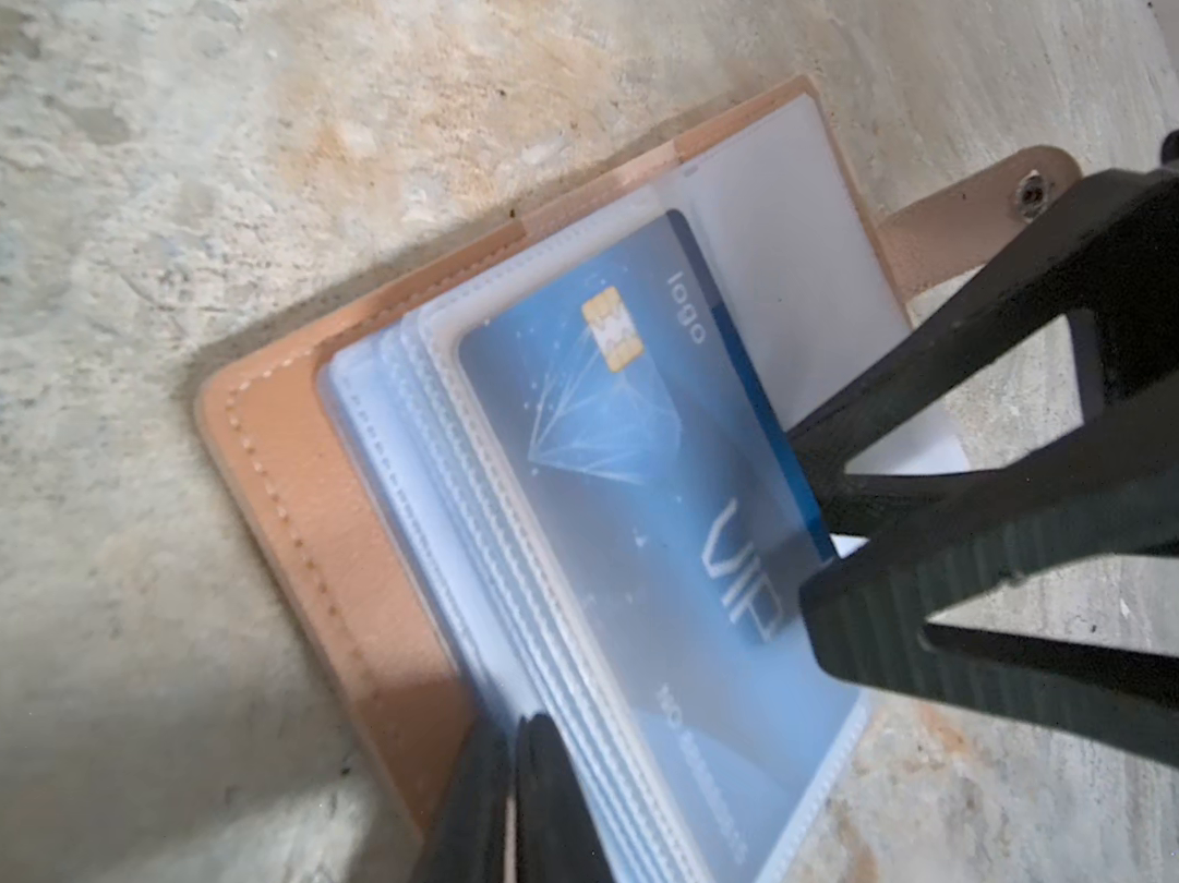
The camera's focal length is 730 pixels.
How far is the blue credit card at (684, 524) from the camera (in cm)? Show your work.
Actual size: about 8.6 cm
Edge pixels: (564, 275), (810, 786)
Apparent size = sqrt((810 - 564)^2 + (786 - 275)^2) = 567 px
Distance from the camera = focal length * actual size / apparent size = 730 * 8.6 / 567 = 11.1 cm
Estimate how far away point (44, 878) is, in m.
0.072
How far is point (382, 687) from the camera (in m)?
0.092
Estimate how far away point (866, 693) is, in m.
0.131
